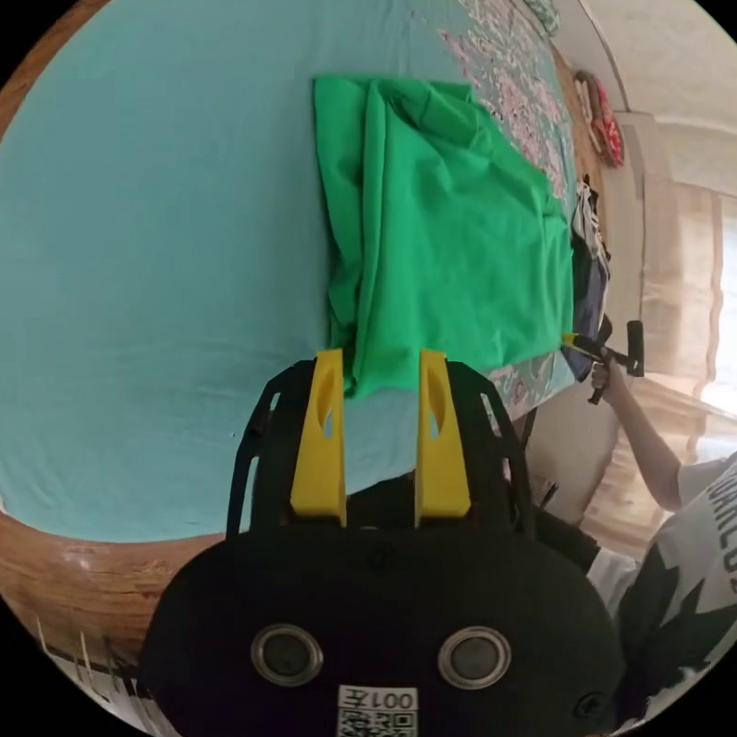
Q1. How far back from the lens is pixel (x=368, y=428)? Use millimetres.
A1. 220

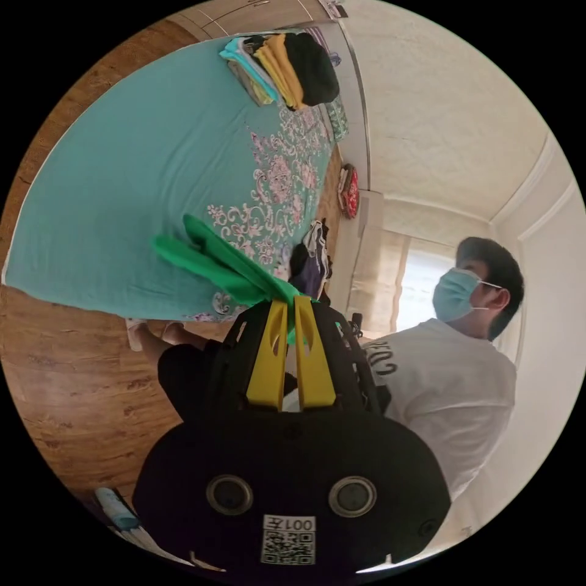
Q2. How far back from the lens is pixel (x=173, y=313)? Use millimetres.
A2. 338

